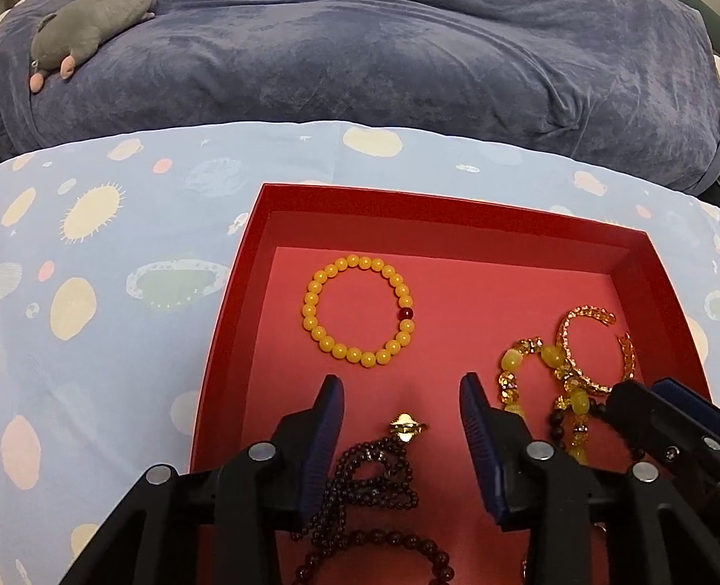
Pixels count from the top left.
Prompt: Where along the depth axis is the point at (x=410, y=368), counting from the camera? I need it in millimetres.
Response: 177mm

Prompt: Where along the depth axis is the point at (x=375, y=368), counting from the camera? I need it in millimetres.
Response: 177mm

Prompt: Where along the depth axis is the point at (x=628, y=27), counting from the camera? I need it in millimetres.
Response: 642mm

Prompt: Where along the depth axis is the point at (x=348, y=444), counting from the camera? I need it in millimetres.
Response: 156mm

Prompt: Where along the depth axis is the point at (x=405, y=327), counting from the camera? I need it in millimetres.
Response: 185mm

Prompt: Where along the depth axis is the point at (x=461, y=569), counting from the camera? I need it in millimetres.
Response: 123mm

